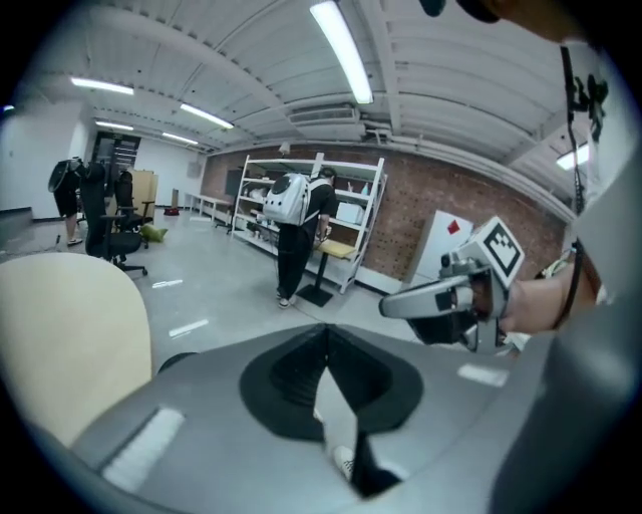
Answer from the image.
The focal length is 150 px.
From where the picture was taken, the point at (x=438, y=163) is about 6.0 feet away.
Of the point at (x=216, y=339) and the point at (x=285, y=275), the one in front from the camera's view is the point at (x=216, y=339).
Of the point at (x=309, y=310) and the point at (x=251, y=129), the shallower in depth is the point at (x=309, y=310).
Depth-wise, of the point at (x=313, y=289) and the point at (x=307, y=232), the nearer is the point at (x=307, y=232).
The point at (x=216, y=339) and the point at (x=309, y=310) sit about 3.1 feet from each other.
